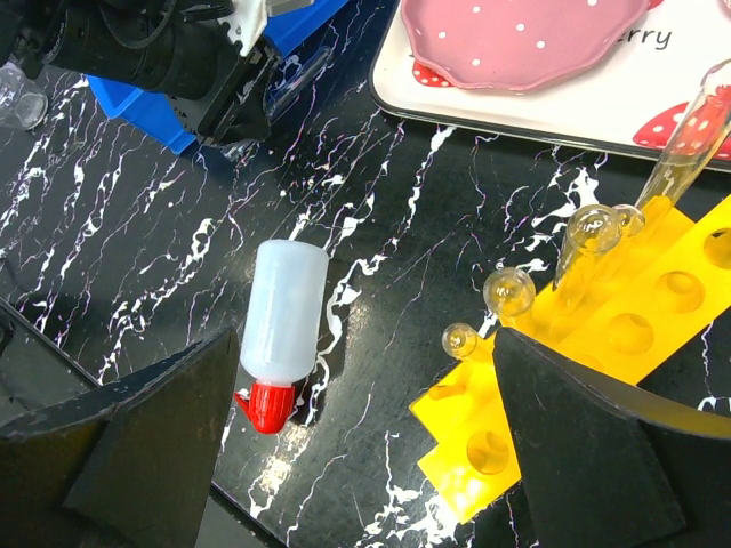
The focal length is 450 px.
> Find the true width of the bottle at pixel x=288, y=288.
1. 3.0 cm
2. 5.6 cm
2
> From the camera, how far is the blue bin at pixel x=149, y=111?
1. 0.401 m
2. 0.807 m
1
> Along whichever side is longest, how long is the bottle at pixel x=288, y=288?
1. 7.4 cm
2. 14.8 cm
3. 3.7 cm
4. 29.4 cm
2
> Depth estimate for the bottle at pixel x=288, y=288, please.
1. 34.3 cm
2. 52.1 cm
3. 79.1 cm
1
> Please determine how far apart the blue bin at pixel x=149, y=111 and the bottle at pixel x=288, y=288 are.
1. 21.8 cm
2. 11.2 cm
1
